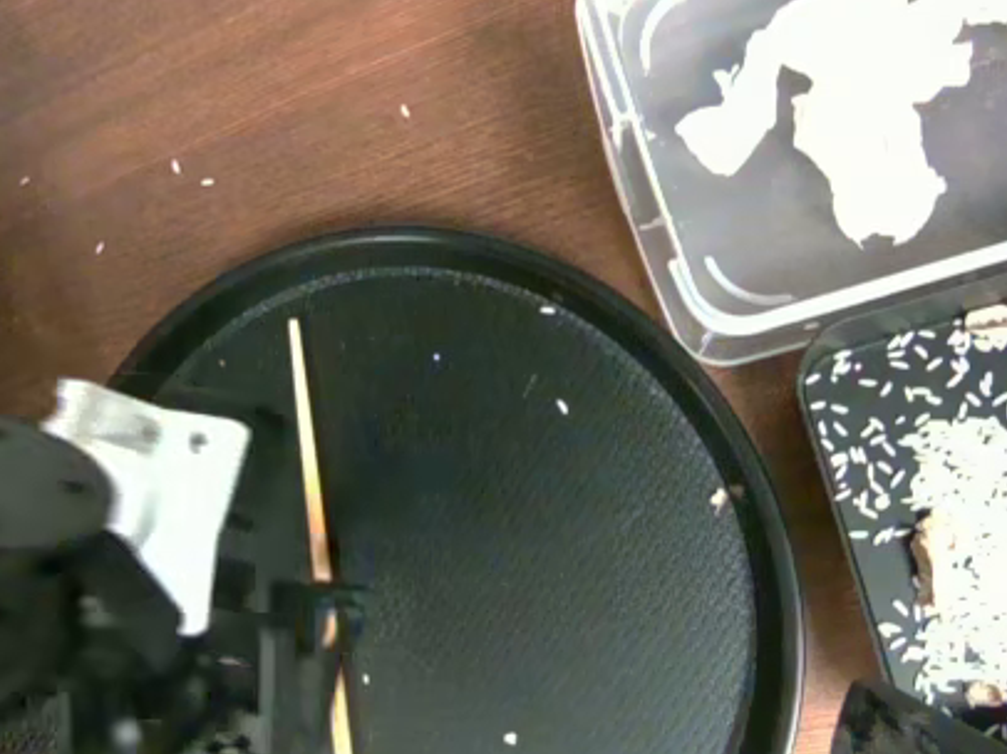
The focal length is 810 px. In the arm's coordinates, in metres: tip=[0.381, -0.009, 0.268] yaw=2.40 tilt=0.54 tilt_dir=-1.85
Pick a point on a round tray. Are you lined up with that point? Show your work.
Round tray: pixel (579, 656)
Going straight down, the gripper lands at: (608, 534)
Gap right in the image ≈ -0.013 m
Gap up in the image ≈ -0.054 m
Image right, in the arm's axes = (cos(yaw), sin(yaw)) = (cos(2.40), sin(2.40)) = (-0.737, 0.675)
Image up, in the arm's axes = (-sin(yaw), cos(yaw)) = (-0.675, -0.737)
Move = gap right × image right + gap up × image up = -0.013 × (-0.737, 0.675) + (-0.054) × (-0.675, -0.737) = (0.046, 0.031) m
New position = tip + move = (0.381, -0.009) + (0.046, 0.031) = (0.427, 0.022) m
Length of the move = √(0.046² + 0.031²) = 0.055 m
Lined up (within 0.02 m)? 0.055 ≥ 0.02, so no
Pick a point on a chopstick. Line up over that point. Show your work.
Chopstick: pixel (296, 341)
Going straight down, the gripper lands at: (608, 534)
Gap right in the image ≈ -0.152 m
Gap up in the image ≈ 0.091 m
Image right, in the arm's axes = (cos(yaw), sin(yaw)) = (cos(2.40), sin(2.40)) = (-0.737, 0.675)
Image up, in the arm's axes = (-sin(yaw), cos(yaw)) = (-0.675, -0.737)
Move = gap right × image right + gap up × image up = -0.152 × (-0.737, 0.675) + 0.091 × (-0.675, -0.737) = (0.051, -0.170) m
New position = tip + move = (0.381, -0.009) + (0.051, -0.170) = (0.432, -0.179) m
Length of the move = √(0.051² + (-0.170)²) = 0.177 m
Lined up already (within 0.02 m)? 0.177 ≥ 0.02, so no
